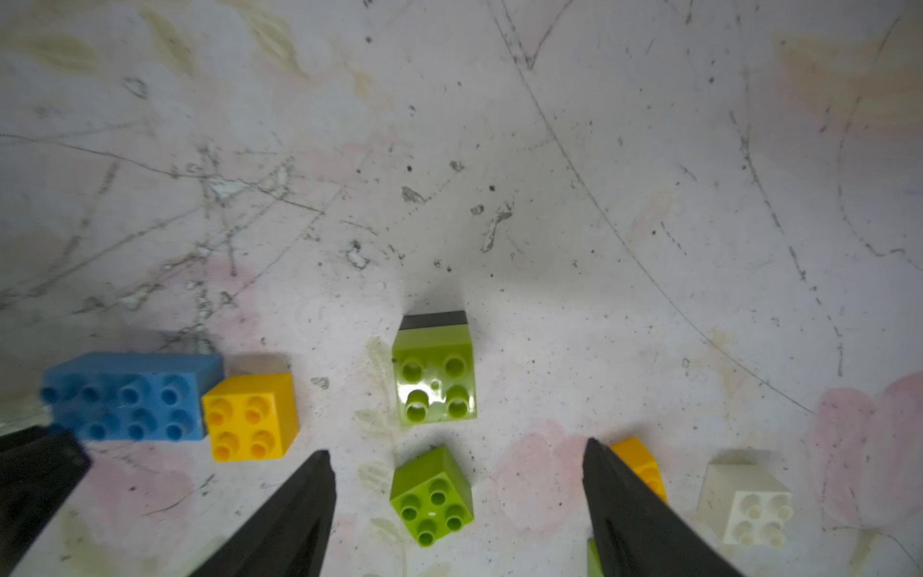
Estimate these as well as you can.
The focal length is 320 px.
How far off are the gripper fingertips from the lone green brick at (432, 494)? (in mm) Reply in plain English.
My estimate: 76 mm.

